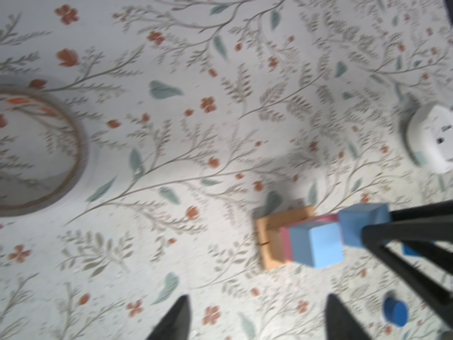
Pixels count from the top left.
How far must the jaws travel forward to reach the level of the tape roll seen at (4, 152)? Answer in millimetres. 109 millimetres
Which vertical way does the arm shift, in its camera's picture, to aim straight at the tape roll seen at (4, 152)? Up
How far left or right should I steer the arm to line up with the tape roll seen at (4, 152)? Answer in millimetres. Left 194 millimetres
